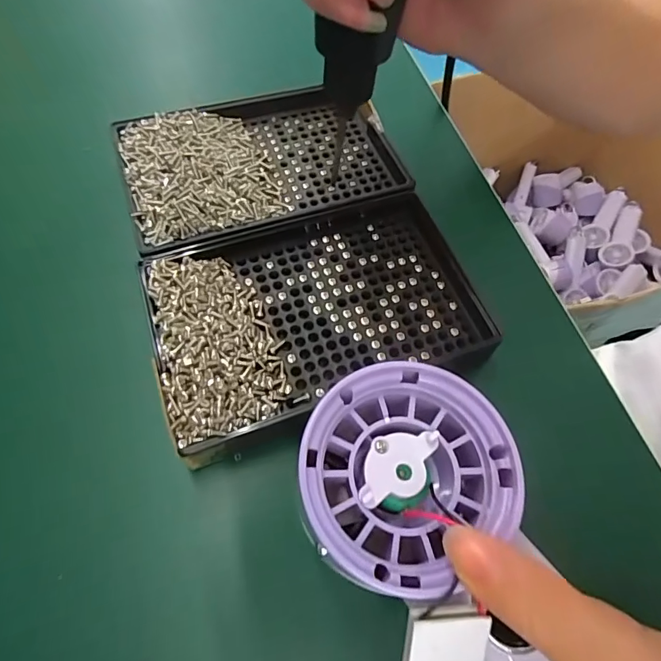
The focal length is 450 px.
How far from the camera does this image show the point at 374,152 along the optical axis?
0.25m

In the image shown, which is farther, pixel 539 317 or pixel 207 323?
pixel 539 317

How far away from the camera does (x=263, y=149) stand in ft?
0.79

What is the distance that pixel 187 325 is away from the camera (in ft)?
0.58

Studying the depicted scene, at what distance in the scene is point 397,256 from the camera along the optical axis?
21.5 centimetres

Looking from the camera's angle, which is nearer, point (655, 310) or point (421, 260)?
point (421, 260)

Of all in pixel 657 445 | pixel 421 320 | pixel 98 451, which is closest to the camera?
pixel 421 320

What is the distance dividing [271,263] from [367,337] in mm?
57

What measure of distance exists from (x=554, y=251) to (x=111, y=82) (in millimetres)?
1065

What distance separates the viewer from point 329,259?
21.1cm

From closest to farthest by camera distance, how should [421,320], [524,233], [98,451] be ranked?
1. [421,320]
2. [98,451]
3. [524,233]

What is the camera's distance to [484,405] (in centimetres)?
13.7

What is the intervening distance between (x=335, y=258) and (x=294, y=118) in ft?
0.33

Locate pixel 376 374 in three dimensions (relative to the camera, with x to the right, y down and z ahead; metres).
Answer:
(0.014, 0.013, 0.140)

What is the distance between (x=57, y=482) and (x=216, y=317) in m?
0.74

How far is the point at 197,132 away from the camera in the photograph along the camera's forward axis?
9.01 inches

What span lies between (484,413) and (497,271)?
136 millimetres

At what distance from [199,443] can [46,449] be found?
2.501ft

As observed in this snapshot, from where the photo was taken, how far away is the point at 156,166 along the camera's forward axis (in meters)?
0.21

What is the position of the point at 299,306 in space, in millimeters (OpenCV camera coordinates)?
(-14, -11, 198)

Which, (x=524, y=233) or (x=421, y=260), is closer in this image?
(x=421, y=260)

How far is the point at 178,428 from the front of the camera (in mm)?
164

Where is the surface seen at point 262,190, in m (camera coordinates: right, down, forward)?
(-0.034, -0.070, 0.224)
